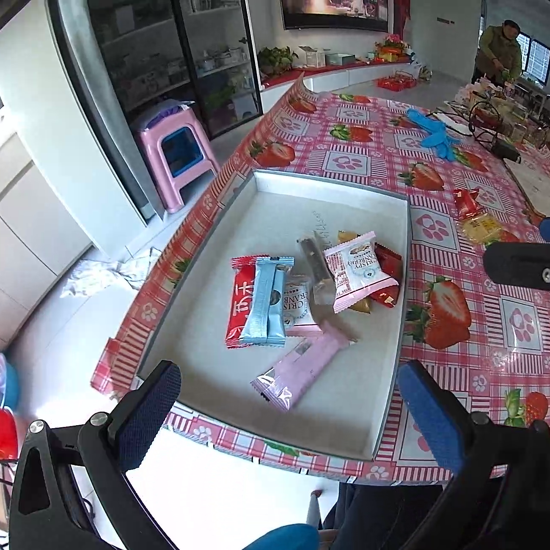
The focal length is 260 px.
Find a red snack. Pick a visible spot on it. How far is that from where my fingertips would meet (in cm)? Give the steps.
Where the fingertips would meet: at (288, 356), depth ≈ 13.1 cm
Red snack: at (244, 266), depth ≈ 25.5 cm
Forward = object depth − fingertip depth = 25.5 − 13.1 = 12.4 cm
Right of the fingertips ≈ -4.4 cm
Down from the fingertips ≈ -5.7 cm
Distance = √(forward² + right² + down²) = √(12.4² + (-4.4)² + (-5.7)²) = 14.3 cm
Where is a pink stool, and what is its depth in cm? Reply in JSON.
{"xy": [174, 142], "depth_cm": 107.0}
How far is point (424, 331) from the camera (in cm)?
23.0
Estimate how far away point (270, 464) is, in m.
0.19
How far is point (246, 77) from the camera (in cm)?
128.9
